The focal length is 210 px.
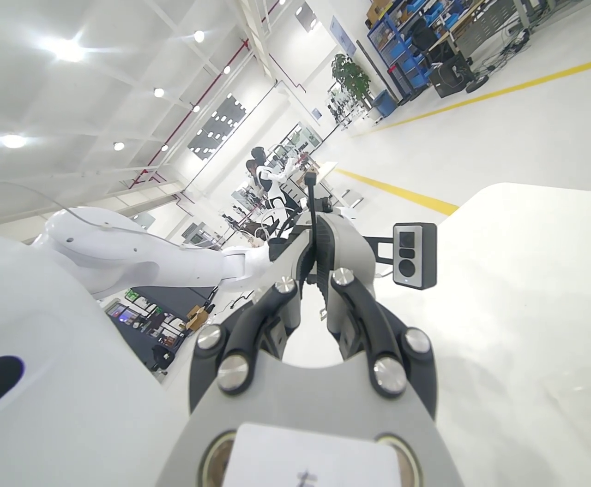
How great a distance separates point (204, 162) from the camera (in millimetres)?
6424

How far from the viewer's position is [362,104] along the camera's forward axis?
16.954 feet

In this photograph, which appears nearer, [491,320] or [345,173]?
[491,320]

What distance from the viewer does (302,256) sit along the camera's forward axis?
10.6 centimetres

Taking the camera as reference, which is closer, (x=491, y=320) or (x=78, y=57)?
(x=491, y=320)

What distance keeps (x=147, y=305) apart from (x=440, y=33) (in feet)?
22.690

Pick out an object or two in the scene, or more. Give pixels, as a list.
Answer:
- thin black plastic zip tie (313, 203)

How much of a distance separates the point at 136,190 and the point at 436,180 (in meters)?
7.188

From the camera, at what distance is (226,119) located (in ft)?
20.670

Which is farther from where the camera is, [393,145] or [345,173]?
[345,173]

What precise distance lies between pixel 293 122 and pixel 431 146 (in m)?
5.161

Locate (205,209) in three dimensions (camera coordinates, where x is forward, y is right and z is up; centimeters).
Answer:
(653.7, -343.1, 59.5)

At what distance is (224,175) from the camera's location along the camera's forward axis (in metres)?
6.518

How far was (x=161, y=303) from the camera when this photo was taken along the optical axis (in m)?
3.896

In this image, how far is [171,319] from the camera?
13.325ft

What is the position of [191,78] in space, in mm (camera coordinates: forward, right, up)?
(5342, -3151, 3876)

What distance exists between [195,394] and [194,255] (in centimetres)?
40.2

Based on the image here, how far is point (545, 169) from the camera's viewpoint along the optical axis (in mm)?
1255
